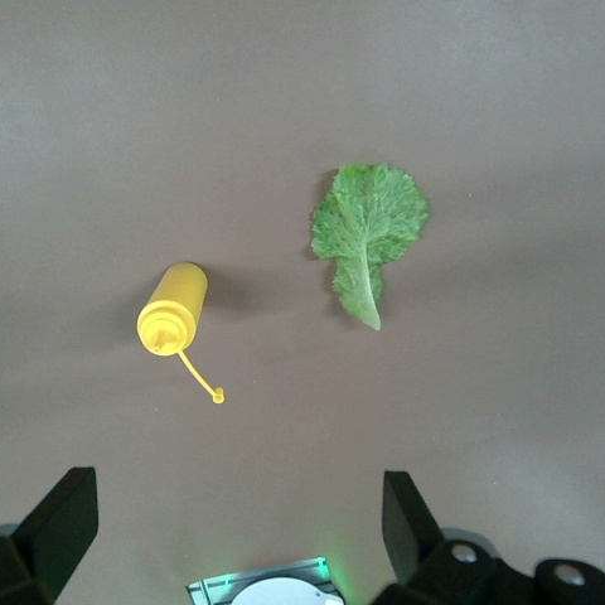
Shifting my gaze from the lettuce leaf to the yellow bottle at (170, 314) in this shot, do my eyes move left or right?
=> left
Scanning the photo from right to left, which object comes up first: the yellow bottle at (170, 314) or the lettuce leaf?
=> the lettuce leaf
If rows were numbered upward starting from the bottom edge, which of the yellow bottle at (170, 314) or the lettuce leaf would be in a lower-numbered row?
=> the yellow bottle
